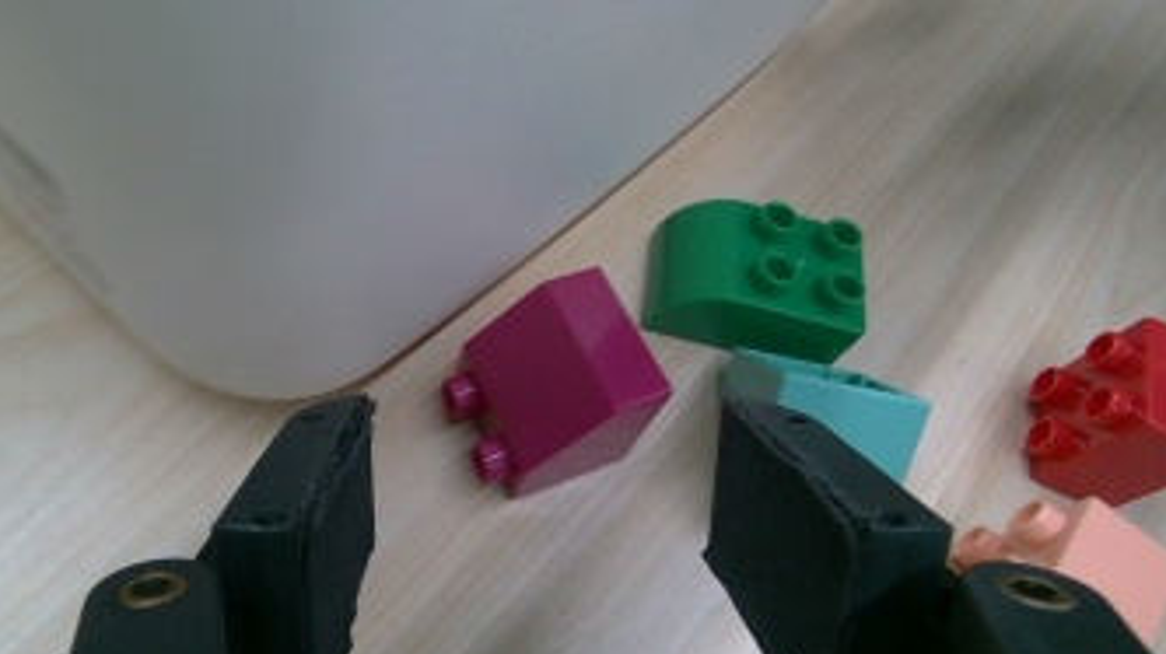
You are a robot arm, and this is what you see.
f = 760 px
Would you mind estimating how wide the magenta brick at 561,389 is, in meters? Roughly 0.036 meters.
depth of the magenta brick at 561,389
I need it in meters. Roughly 0.145 meters.
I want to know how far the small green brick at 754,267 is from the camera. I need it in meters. Roughly 0.172 meters.
